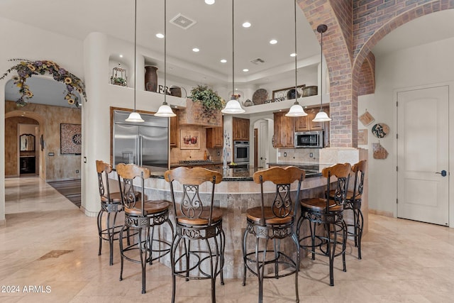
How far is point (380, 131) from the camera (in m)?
4.645
